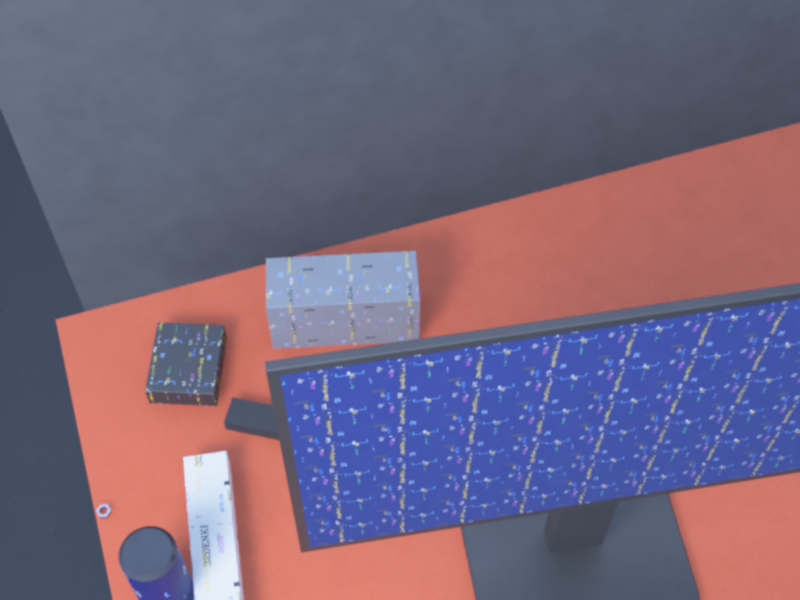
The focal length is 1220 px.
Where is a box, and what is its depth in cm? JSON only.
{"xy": [342, 299], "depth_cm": 130.3}
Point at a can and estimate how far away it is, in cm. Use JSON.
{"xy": [155, 565], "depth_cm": 109.8}
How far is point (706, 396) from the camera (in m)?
0.96
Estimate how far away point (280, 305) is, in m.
1.30
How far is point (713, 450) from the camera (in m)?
1.05
